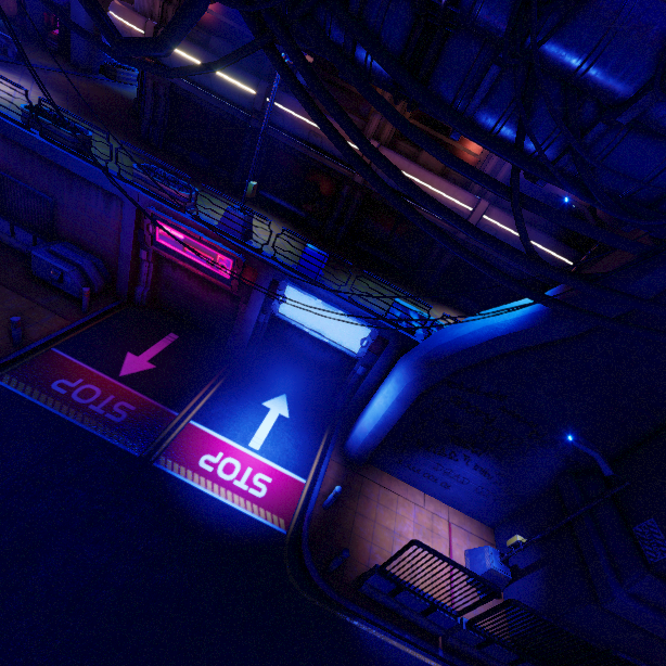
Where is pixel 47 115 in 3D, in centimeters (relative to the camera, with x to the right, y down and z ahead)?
(-1018, -775, 1253)

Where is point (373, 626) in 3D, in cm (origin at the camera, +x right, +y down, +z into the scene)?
(109, 776, 916)

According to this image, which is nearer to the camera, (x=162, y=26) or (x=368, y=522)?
(x=368, y=522)

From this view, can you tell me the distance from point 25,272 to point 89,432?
7714 millimetres

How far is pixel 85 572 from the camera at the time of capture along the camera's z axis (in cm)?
774

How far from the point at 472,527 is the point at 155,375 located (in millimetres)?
12713

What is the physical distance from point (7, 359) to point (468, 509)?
16.0 m

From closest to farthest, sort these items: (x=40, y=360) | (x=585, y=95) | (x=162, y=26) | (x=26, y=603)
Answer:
(x=585, y=95), (x=26, y=603), (x=40, y=360), (x=162, y=26)

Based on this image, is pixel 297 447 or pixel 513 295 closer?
pixel 297 447

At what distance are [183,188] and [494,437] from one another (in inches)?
538

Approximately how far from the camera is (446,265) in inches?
648

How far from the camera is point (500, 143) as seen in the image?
477cm

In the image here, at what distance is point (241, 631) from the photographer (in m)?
8.02

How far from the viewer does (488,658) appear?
9.16 meters

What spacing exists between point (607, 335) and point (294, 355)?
10.5 m

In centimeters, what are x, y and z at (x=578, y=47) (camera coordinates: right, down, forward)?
(259, -301, 362)

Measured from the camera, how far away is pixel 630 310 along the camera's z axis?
325 inches

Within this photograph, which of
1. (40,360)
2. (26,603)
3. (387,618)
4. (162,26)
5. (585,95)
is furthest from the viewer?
(162,26)

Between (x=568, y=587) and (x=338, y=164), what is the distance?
16483 millimetres

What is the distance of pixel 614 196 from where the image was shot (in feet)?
15.6

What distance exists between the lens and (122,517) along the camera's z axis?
28.8 feet

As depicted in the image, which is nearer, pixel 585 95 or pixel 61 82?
pixel 585 95

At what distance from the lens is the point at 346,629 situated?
8861 millimetres
